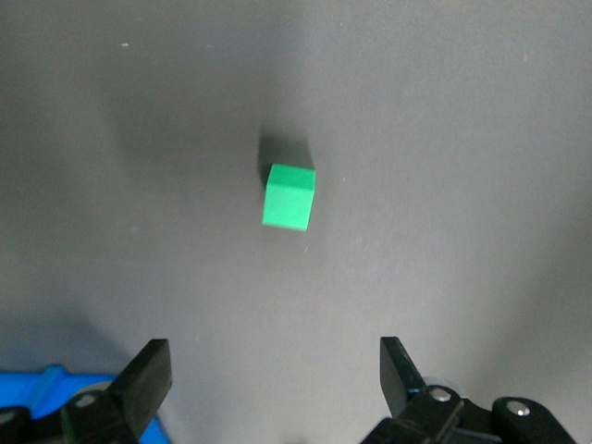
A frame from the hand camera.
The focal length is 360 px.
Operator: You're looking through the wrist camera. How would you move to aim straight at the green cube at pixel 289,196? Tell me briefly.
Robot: Roughly 0.3 cm right and 7.5 cm up.
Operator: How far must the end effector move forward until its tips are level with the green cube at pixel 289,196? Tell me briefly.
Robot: Approximately 10.1 cm.
